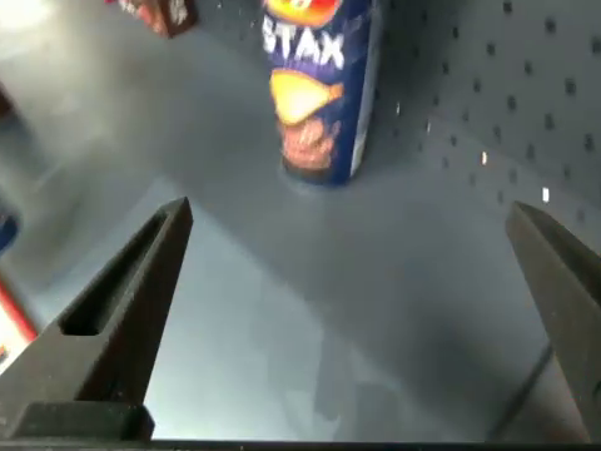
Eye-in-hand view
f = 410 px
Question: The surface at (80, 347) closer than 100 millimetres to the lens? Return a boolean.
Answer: true

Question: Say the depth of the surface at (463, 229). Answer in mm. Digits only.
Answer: 319

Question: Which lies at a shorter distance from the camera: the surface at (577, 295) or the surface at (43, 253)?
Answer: surface at (577, 295)

